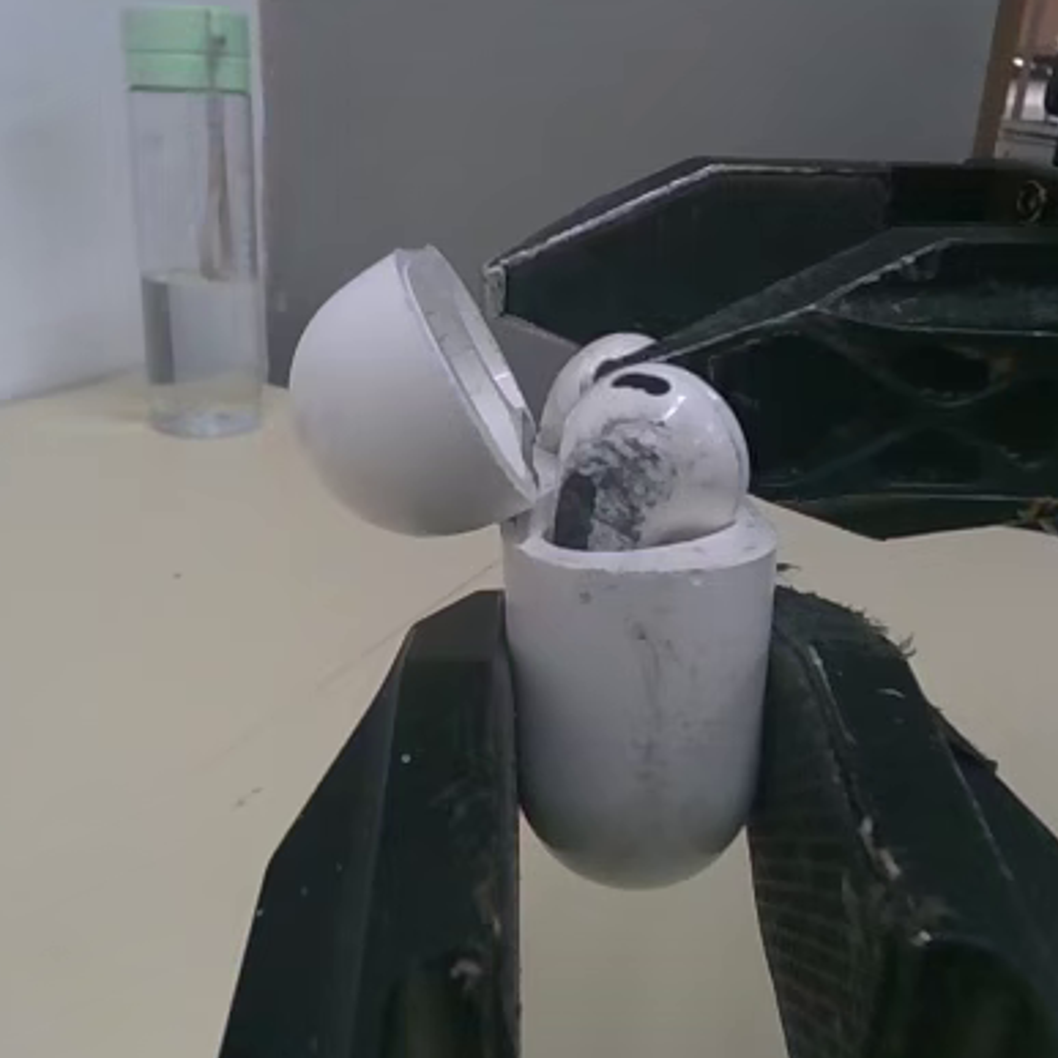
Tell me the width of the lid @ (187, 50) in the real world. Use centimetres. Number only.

4.4

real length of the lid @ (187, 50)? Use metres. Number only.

0.067

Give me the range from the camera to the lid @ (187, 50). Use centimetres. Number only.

60.5

